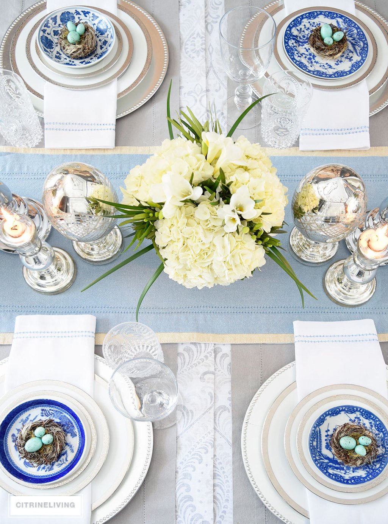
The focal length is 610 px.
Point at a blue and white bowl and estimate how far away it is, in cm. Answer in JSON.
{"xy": [75, 17], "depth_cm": 102.7}
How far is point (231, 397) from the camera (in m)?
0.91
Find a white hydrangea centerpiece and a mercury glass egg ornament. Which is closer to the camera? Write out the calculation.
White hydrangea centerpiece: at (206, 206), depth ~ 73.2 cm
Mercury glass egg ornament: at (83, 210), depth ~ 85.3 cm
Depths: 73.2 < 85.3
Answer: white hydrangea centerpiece
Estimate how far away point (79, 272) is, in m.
0.97
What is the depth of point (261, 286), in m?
0.97
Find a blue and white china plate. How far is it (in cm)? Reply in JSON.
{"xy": [319, 62], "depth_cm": 104.2}
